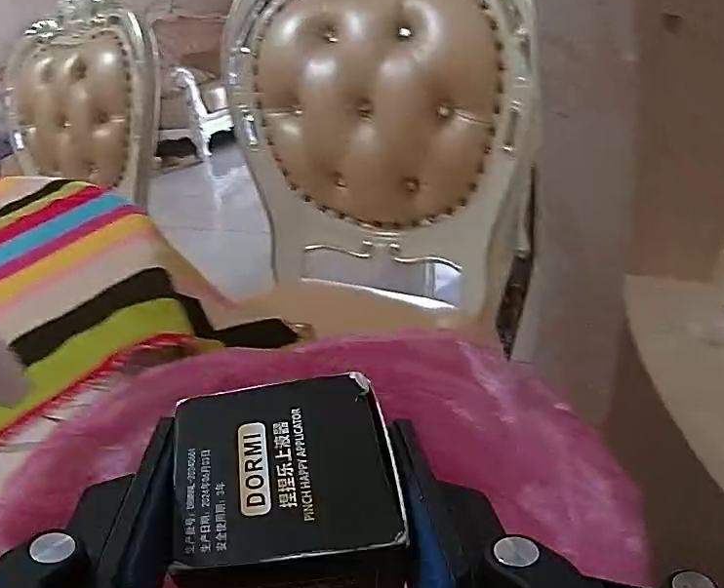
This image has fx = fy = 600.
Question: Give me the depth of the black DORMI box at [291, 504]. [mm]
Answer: 94 mm.

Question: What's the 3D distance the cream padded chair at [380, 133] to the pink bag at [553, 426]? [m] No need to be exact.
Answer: 0.73 m.

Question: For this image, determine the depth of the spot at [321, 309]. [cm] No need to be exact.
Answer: 94 cm.

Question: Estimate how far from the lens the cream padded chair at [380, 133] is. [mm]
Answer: 885 mm.

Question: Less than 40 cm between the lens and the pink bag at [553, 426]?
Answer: Yep.

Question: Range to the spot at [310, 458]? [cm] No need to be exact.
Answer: 10 cm.

